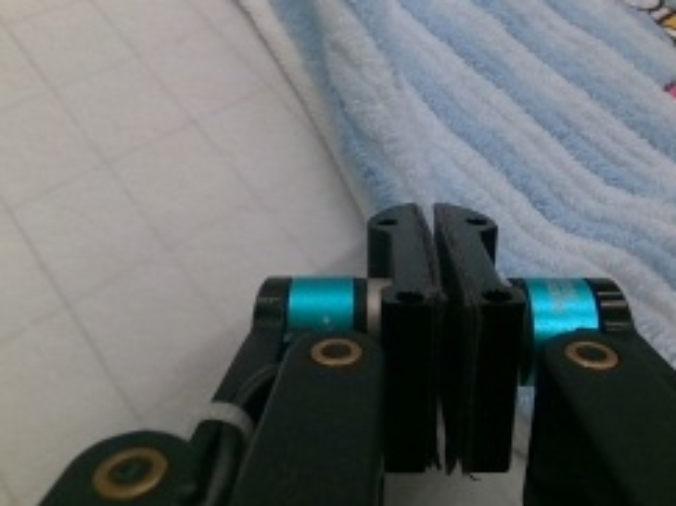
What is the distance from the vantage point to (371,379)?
6.5 cm

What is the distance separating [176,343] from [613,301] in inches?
2.75

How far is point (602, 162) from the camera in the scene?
0.442 feet

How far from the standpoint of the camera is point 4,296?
0.345 feet

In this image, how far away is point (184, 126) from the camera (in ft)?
0.422

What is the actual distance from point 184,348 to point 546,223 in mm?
77

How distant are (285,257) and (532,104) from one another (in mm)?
73

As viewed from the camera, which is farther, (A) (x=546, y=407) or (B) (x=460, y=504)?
(B) (x=460, y=504)

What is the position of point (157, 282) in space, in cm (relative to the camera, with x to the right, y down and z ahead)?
(-3.2, 0.5, 11.0)

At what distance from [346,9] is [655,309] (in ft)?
0.313

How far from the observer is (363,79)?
13.4 centimetres

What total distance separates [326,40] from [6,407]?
99 millimetres

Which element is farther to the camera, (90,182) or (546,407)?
(90,182)

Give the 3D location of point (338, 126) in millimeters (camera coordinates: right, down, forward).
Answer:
(0, -28, 132)

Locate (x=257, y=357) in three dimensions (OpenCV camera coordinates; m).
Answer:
(-0.010, 0.013, 0.078)

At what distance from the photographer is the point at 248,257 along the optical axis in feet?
0.378

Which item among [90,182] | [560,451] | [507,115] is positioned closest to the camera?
[560,451]

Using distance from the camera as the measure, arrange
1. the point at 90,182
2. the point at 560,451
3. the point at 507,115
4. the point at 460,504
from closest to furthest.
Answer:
1. the point at 560,451
2. the point at 460,504
3. the point at 90,182
4. the point at 507,115

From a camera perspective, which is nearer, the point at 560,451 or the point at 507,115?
the point at 560,451

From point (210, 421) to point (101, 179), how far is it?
70 mm

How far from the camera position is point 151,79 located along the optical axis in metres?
0.134

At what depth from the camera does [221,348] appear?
106mm

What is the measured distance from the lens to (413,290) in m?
0.078
